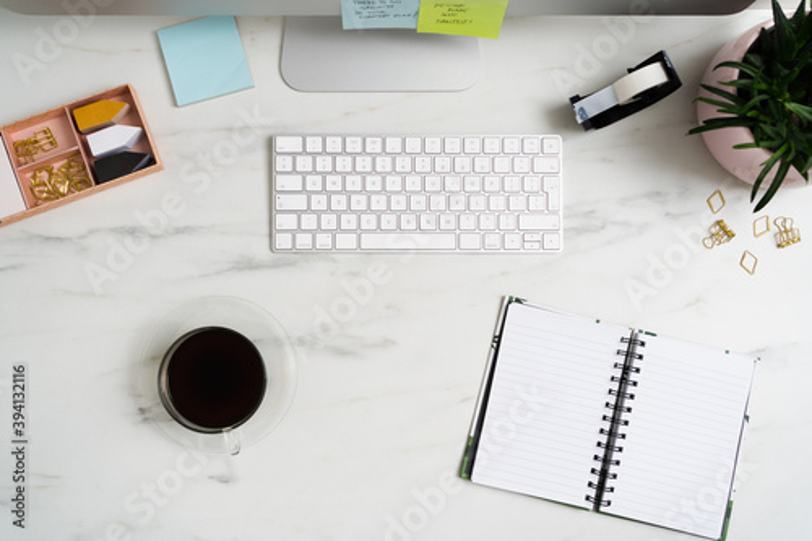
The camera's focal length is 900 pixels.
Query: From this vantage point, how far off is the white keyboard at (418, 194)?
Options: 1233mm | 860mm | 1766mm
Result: 860mm
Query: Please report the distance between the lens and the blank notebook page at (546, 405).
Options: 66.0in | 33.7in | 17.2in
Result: 33.7in
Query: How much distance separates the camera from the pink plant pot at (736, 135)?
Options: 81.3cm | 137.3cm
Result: 81.3cm
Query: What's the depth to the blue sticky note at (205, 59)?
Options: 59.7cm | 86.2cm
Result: 86.2cm
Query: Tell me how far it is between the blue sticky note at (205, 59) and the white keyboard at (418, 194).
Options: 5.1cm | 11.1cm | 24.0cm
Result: 24.0cm
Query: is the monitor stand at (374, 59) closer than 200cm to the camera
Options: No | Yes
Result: Yes
